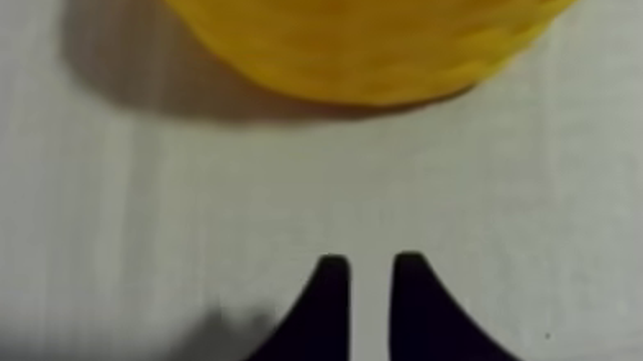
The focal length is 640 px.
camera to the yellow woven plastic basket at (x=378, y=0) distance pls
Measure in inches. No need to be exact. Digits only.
7

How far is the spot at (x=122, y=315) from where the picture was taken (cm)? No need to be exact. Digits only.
23

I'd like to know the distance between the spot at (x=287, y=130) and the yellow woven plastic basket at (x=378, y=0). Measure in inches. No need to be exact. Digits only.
4

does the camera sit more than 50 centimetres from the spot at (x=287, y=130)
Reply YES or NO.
NO

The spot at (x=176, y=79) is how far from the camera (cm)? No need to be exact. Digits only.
27

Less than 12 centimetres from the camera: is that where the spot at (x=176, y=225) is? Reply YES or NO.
NO

